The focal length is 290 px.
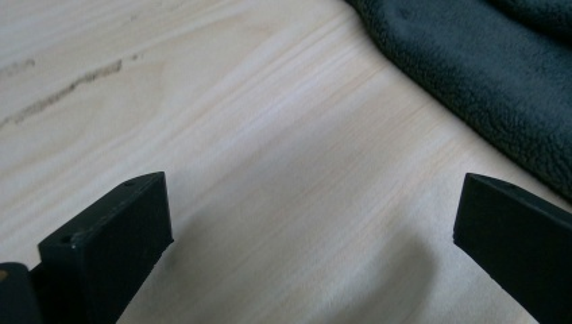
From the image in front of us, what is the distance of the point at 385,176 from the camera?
0.116 meters

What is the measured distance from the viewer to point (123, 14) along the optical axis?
143mm

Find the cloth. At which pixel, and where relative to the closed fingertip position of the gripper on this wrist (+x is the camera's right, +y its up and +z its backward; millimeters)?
[486, 74], offset (76, 45, -10)

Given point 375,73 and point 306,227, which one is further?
point 375,73

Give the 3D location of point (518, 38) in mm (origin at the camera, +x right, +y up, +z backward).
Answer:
(113, 60, -141)

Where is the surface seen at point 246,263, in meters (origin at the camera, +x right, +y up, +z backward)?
(-0.014, -0.035, -0.101)

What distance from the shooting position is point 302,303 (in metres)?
0.097

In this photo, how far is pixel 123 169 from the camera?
0.367 ft

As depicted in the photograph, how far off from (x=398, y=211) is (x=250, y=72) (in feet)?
0.283

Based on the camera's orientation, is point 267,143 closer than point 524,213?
No

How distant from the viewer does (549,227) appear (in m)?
0.061

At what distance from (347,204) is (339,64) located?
0.067 metres

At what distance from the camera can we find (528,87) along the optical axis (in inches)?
4.93

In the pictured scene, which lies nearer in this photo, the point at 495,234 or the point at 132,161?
the point at 495,234

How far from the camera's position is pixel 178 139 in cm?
11.8

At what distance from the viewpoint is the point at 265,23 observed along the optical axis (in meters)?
0.145

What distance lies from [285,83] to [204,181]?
0.185ft
